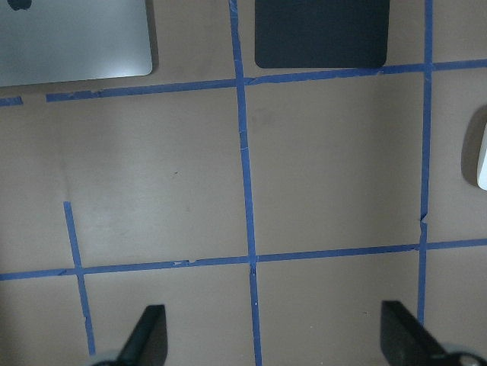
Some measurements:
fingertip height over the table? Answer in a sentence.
The drop is 32.1 cm.
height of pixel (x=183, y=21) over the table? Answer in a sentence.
Its height is 0.0 cm.
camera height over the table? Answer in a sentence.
It's 46.5 cm up.
